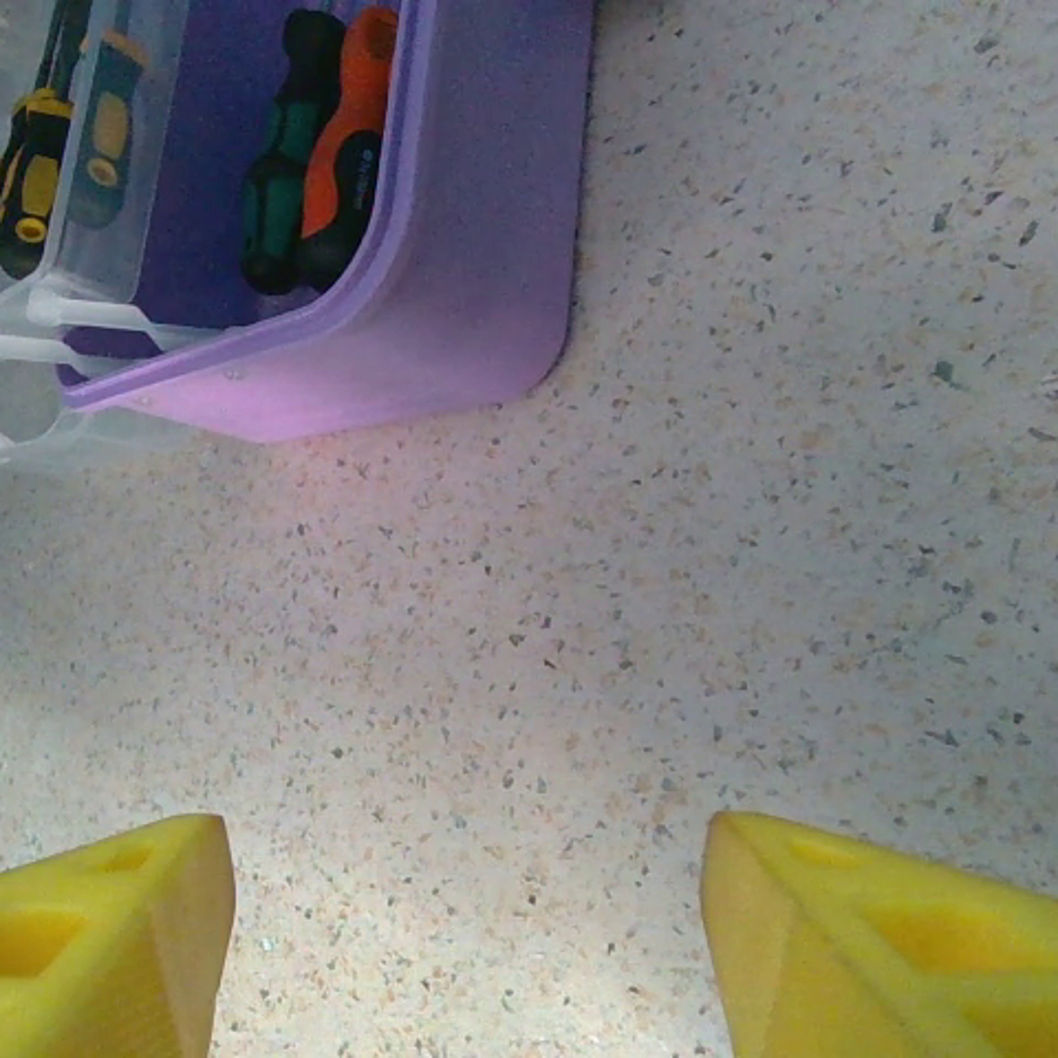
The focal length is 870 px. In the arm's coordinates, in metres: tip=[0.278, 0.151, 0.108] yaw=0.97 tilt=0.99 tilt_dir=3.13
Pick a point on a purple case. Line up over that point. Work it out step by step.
Purple case: at (428, 331)
Going straight down, the gripper lands at: (797, 835)
Offset right in the image ≈ -0.049 m
Offset up in the image ≈ 0.106 m
Image right, in the arm's axes = (cos(yaw), sin(yaw)) = (cos(0.97), sin(0.97)) = (0.565, 0.825)
Image up, in the arm's axes = (-sin(yaw), cos(yaw)) = (-0.825, 0.565)
Move = offset right × image right + offset up × image up = -0.049 × (0.565, 0.825) + 0.106 × (-0.825, 0.565) = (-0.115, 0.019) m
Goal = tip + move = (0.278, 0.151) + (-0.115, 0.019) = (0.163, 0.170) m
Distance to move = √((-0.115)² + 0.019²) = 0.117 m
Lined up already (within 0.02 m)? 0.117 ≥ 0.02, so no
